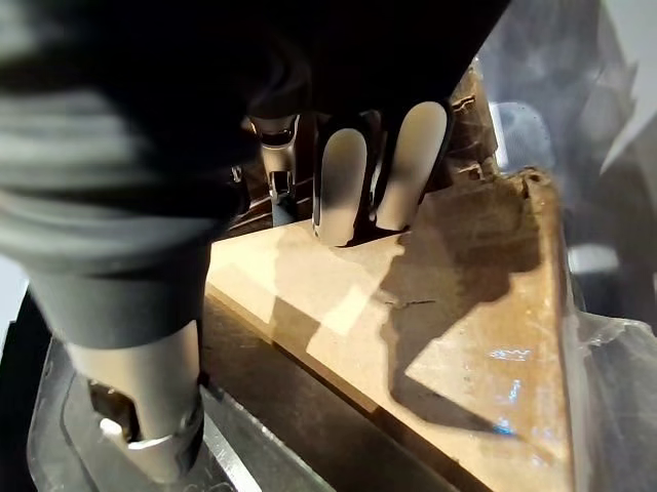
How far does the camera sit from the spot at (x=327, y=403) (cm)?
About 10.0 cm
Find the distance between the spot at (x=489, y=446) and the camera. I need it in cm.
About 9.3 cm
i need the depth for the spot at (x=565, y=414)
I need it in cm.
About 9.1 cm
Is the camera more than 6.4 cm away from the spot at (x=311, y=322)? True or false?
True
